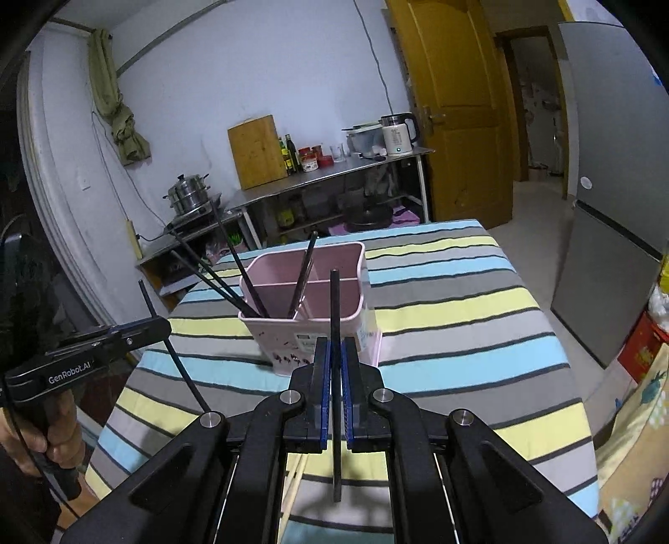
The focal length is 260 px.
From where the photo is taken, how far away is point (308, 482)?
206mm

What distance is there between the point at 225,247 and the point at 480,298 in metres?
1.273

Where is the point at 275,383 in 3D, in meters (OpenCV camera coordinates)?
(-0.078, 0.139, 0.324)

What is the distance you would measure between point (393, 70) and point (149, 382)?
81.21 inches

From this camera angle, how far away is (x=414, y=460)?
5.1 centimetres

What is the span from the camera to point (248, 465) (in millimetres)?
50

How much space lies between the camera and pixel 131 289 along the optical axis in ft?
3.629

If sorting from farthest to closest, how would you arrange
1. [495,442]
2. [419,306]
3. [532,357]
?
1. [419,306]
2. [532,357]
3. [495,442]

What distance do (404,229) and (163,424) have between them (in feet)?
2.110

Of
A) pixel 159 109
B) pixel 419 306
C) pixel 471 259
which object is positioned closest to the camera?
pixel 419 306

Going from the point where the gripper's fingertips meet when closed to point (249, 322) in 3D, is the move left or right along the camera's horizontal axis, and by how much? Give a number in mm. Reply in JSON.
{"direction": "left", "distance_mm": 95}

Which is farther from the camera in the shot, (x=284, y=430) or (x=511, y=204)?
(x=511, y=204)

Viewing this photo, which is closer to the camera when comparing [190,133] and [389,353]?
[389,353]

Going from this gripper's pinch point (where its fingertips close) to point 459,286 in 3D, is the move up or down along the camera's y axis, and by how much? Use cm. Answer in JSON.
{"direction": "up", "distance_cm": 2.7}

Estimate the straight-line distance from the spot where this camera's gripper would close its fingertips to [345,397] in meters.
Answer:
0.049

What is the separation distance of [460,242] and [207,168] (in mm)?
1608

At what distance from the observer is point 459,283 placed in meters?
0.377

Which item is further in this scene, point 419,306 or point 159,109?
point 159,109

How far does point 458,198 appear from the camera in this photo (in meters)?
1.550

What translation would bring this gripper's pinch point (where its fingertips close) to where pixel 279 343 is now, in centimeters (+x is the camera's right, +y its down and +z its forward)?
(-6.3, 3.7, 16.3)

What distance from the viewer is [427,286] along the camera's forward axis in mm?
398

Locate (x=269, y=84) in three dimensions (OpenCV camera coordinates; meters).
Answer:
(-0.405, -1.254, 1.253)

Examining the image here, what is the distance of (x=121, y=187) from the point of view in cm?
112.5

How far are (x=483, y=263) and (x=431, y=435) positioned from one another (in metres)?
0.413

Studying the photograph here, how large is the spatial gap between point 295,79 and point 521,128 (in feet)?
8.826

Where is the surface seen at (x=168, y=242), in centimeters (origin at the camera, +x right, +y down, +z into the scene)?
(-94.1, -22.2, 124.3)

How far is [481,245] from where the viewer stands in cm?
45.3
